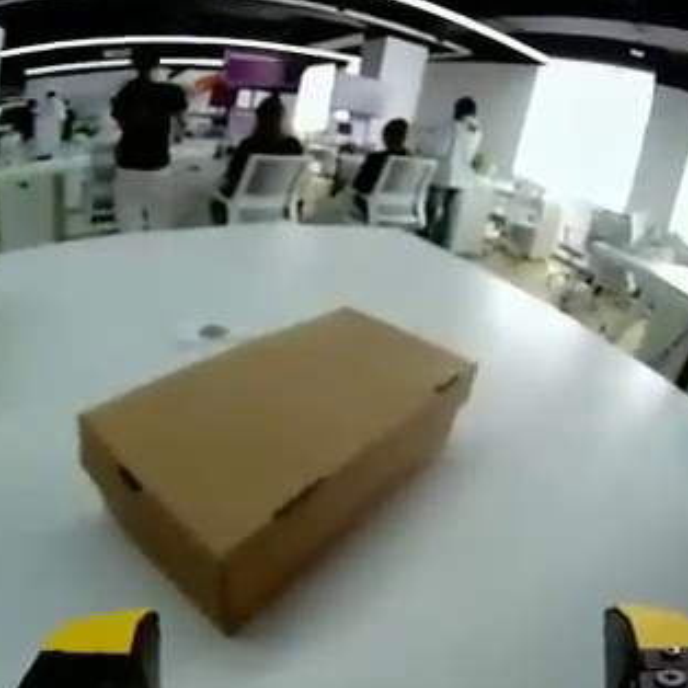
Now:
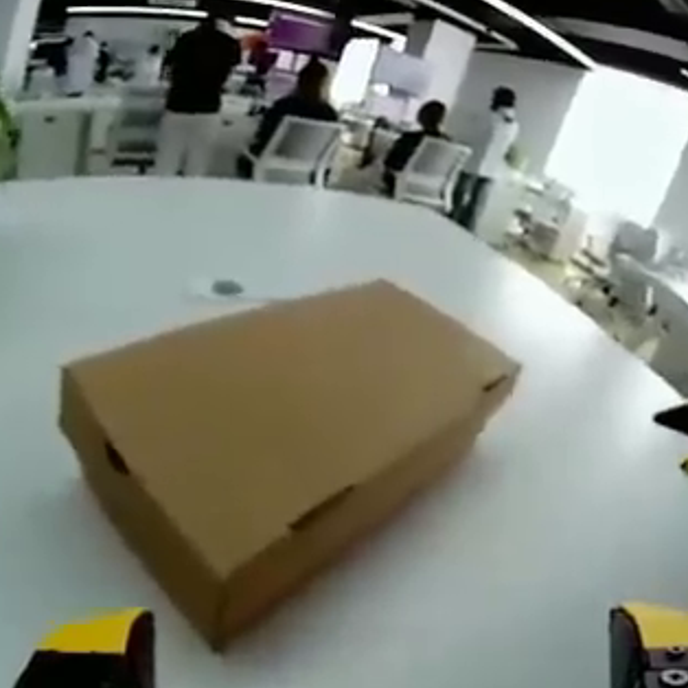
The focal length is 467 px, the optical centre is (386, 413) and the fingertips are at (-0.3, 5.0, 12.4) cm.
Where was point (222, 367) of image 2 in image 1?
[214, 397]
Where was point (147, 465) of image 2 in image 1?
[158, 480]
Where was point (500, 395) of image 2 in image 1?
[459, 394]
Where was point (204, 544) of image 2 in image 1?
[207, 533]
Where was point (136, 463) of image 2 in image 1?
[148, 480]
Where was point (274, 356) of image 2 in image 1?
[257, 383]
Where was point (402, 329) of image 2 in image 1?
[363, 349]
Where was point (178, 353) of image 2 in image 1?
[177, 391]
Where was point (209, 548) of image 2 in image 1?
[211, 536]
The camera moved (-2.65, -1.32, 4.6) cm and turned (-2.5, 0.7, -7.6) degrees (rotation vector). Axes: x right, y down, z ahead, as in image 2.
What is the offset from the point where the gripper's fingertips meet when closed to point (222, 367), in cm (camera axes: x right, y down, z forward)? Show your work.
In image 1: (214, 397)
Lens distortion: too large to triangulate
Depth by eye: about 25.6 cm
Right of the camera: about -9.4 cm
Down from the camera: about -2.7 cm
Offset = (right, down, depth) - fingertips = (-9.4, -2.7, 25.6) - (-0.3, 5.0, 12.4) = (-9.1, -7.7, 13.2) cm
Between the fingers? no
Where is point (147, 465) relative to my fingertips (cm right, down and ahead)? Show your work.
In image 1: (158, 480)
Lens distortion: large, but it mostly cancels out here
Corrected for the turn = (158, 480) rotated by (2.5, -0.7, 7.6) degrees = (146, 429)
Shift in y = 429 - 465 = -36 px
Pixels from centre = 429 - 413 = 16 px
Depth = (focal length * move down - pixels from centre * move ahead) / shift = (467 * (-1.32) - 16 * 4.6) / (-36) = (-616.44 - 73.6) / (-36) = -690.04 / (-36) = 19.2 cm
Right of the camera: about -10.9 cm
Down from the camera: about 2.4 cm
Offset = (right, down, depth) - fingertips = (-10.9, 2.4, 19.2) - (-0.3, 5.0, 12.4) = (-10.6, -2.6, 6.8) cm
Between the fingers? no
